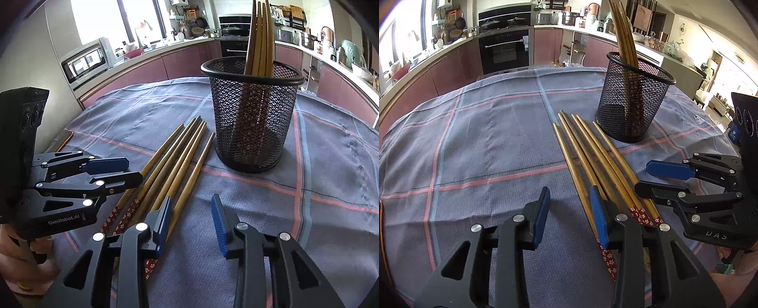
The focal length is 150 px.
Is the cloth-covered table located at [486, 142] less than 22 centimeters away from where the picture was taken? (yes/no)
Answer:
Yes
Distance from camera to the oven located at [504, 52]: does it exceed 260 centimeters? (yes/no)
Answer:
No
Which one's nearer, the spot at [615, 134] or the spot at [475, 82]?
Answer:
spot at [615, 134]
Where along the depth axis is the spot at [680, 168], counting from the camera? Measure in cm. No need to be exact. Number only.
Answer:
12
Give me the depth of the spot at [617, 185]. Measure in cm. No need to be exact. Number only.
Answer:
14
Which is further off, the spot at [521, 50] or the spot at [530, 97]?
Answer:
spot at [521, 50]
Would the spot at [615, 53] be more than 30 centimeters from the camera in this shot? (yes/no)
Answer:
No
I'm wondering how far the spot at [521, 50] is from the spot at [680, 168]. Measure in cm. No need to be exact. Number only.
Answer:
237
